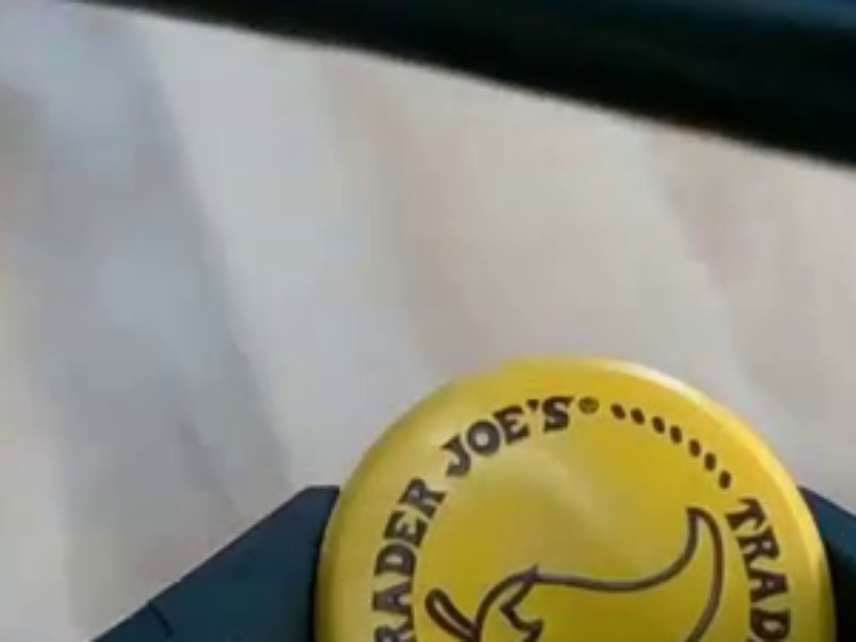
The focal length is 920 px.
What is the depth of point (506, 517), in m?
0.081
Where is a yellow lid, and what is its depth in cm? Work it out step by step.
Location: (577, 603)
Endpoints: (318, 617), (831, 617)
Size in the image = 831 − 318 = 513 px
True size ≈ 4.4 cm
Distance from the camera = focal length × true size / size in the image = 920 × 4.4 / 513 = 7.9 cm
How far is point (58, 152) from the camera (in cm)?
29.8
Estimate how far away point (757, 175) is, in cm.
27.5
